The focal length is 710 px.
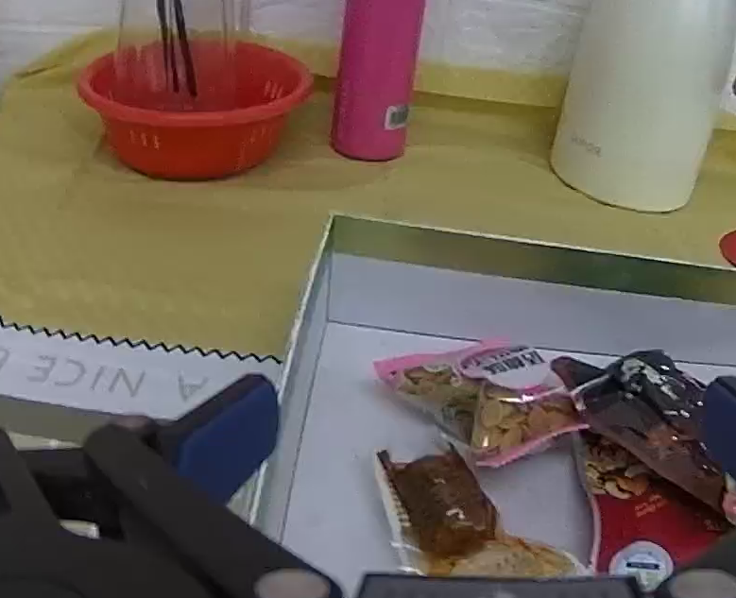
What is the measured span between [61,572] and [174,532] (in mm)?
15

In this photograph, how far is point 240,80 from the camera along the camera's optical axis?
1.885 feet

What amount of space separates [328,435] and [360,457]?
0.019 metres

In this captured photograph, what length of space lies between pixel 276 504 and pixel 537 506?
0.112 m

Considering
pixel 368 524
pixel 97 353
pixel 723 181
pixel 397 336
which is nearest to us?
pixel 368 524

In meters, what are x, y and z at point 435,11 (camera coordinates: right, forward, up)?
(0.053, 0.575, 0.248)

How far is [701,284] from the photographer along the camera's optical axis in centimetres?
34.6

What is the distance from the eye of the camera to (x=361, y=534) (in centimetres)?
27.7

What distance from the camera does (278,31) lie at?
1.936 feet

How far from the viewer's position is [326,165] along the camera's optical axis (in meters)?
0.543

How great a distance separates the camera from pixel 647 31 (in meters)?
0.471

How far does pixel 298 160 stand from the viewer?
21.44 inches

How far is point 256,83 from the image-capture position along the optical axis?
1.878 feet

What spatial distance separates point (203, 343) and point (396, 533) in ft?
0.490

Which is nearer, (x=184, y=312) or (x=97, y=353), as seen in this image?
(x=97, y=353)

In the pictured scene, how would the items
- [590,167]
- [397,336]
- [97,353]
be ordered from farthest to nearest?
1. [590,167]
2. [397,336]
3. [97,353]

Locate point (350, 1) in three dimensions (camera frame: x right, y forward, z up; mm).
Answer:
(-18, 498, 222)

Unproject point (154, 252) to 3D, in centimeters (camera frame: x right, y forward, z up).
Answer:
(-13.2, 42.1, 2.5)

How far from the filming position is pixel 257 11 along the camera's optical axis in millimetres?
580

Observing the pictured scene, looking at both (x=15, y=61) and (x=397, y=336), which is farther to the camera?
(x=15, y=61)

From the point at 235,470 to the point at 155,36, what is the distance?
0.428m

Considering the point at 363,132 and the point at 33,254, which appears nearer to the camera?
the point at 33,254

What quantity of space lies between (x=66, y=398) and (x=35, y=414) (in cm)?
1.8
